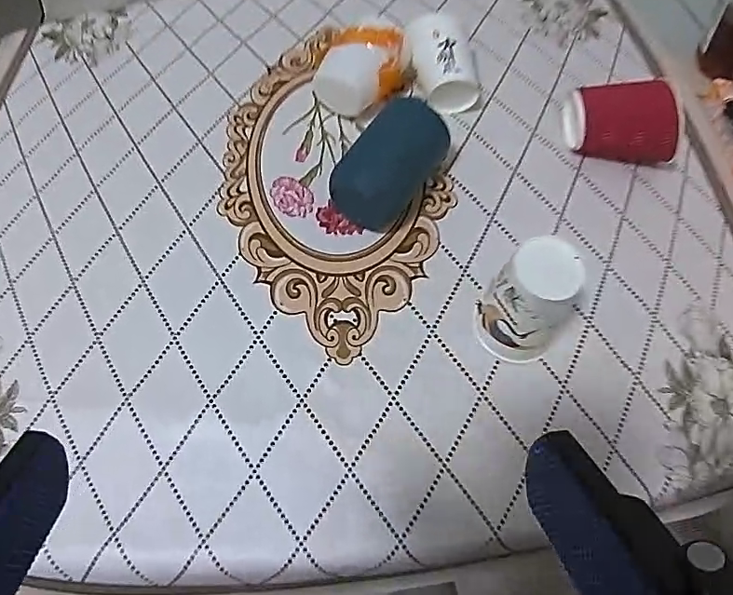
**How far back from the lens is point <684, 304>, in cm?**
46.2cm or so.

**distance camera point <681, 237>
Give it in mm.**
Roughly 494mm.

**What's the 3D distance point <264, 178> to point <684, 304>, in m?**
My estimate is 0.408m.

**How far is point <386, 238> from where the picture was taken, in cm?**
Looks like 48.8cm.

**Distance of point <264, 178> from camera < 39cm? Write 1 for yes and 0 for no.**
0

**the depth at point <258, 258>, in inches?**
Roughly 19.1in from the viewpoint.

